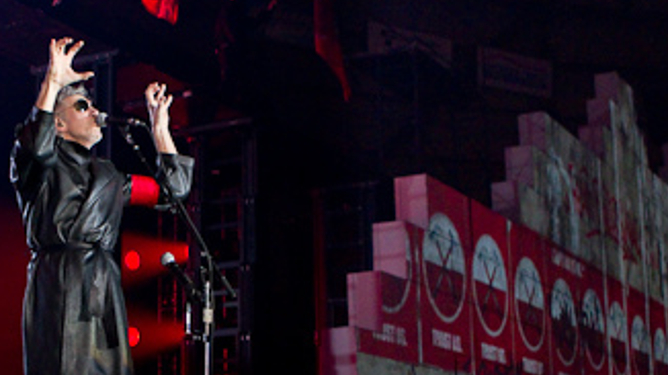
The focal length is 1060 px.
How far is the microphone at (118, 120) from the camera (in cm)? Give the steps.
Edge pixels: (97, 121), (145, 122)
Physical span parallel to the image plane ≈ 16.3 cm
Span in pixels = √((145 − 97)² + (122 − 121)²) = 48 px
Distance from the camera = focal length × physical span ÷ span in pixels = 1060 × 16.3 ÷ 48 = 360.0 cm
